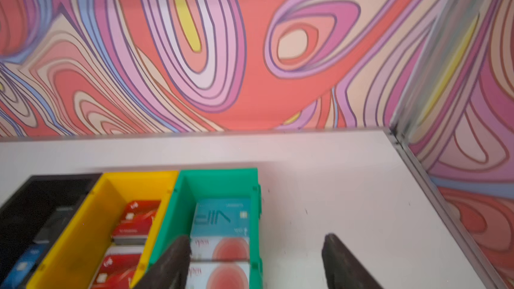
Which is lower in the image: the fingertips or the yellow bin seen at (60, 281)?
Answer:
the yellow bin seen at (60, 281)
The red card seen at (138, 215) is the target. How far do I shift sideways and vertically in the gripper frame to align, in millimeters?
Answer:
left 186 millimeters, down 170 millimeters
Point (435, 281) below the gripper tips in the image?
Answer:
yes
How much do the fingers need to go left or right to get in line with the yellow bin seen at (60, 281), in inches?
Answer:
left 8.7 inches
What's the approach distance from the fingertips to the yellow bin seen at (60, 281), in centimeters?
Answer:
7.2 centimeters
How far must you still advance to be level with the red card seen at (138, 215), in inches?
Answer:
6.7 inches
